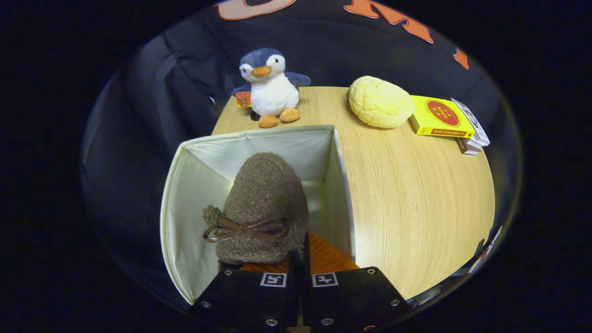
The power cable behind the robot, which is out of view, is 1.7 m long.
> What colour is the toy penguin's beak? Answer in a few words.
Orange
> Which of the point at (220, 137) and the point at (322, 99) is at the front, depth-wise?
The point at (220, 137).
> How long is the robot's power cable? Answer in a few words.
1.7 m
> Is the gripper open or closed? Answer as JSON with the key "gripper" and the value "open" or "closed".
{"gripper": "closed"}
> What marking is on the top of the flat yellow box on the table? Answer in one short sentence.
It has a red circle with a pattern inside it.
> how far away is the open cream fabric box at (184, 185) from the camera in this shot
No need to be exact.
152 millimetres.
